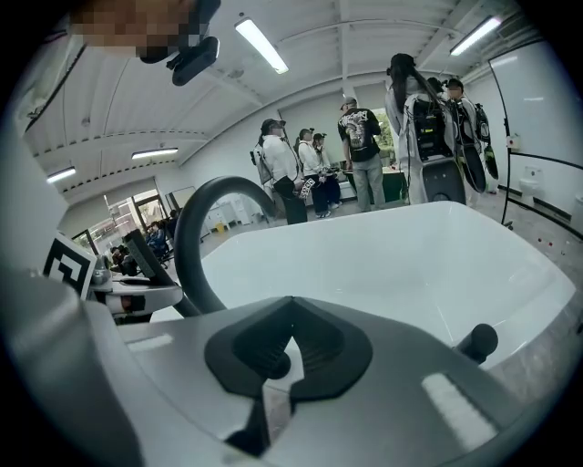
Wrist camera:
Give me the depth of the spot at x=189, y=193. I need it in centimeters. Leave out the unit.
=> 379.2
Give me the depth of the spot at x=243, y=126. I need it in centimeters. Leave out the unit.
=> 285.2
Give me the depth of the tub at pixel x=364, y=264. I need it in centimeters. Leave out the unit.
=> 69.6
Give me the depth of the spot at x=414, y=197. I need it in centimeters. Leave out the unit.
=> 80.4
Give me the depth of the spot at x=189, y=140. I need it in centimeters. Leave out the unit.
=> 257.4
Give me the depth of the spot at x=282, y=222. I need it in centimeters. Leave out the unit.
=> 291.4
